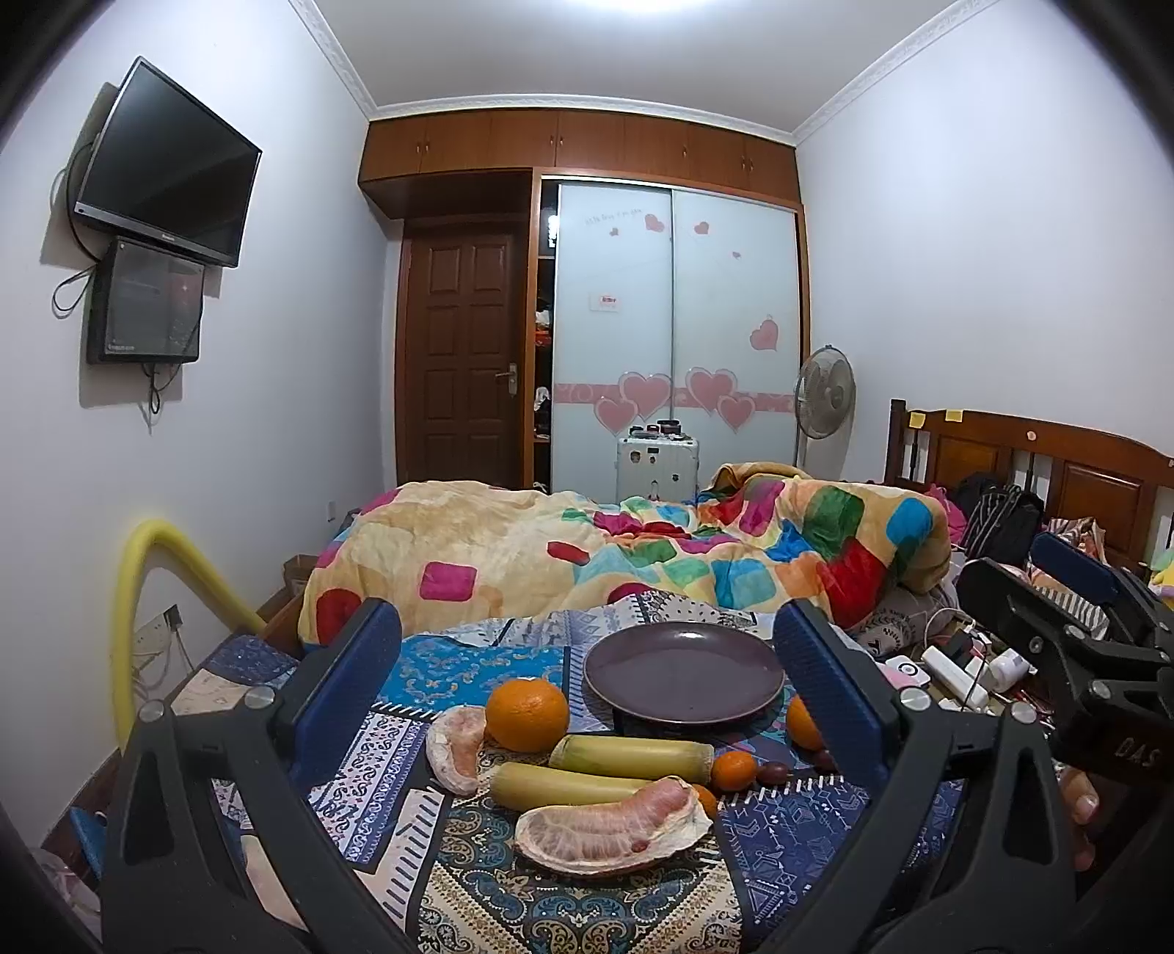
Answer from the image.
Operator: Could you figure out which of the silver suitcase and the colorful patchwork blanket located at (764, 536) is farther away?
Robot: the silver suitcase
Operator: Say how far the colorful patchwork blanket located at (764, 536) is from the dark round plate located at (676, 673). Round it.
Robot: about 0.69 m
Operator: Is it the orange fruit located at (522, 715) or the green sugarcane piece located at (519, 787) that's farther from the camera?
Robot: the orange fruit
